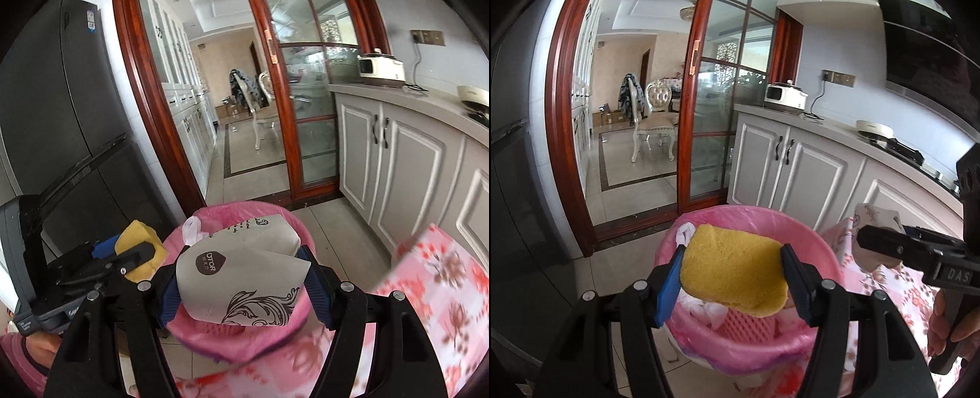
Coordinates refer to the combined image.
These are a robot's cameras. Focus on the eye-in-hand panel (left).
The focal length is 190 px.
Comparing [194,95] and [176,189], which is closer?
[176,189]

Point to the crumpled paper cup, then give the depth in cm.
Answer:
(244,276), 8.3 cm

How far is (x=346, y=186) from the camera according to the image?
106.0 centimetres

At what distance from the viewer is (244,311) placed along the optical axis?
3.31 inches

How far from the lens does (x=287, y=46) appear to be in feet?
2.584

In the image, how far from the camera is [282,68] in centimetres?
84.0

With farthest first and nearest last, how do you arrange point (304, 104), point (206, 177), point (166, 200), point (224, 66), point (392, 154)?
point (224, 66), point (206, 177), point (166, 200), point (304, 104), point (392, 154)

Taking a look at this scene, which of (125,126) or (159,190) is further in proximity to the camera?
(159,190)

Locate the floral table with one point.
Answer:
(433,276)

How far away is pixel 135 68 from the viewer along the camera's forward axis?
67.8 cm

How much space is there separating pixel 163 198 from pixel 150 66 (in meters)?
0.816

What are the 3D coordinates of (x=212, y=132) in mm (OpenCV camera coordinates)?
(-564, -1147, 2940)

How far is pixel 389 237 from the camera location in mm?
686

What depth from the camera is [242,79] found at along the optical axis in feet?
6.361

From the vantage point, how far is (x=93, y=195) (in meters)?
0.518

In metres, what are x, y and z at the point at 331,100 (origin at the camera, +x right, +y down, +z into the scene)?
(0.553, -0.655, 1.004)

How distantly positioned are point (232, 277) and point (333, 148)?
1.331 meters

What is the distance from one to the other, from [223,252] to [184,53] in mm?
2810

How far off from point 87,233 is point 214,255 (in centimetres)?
63.1
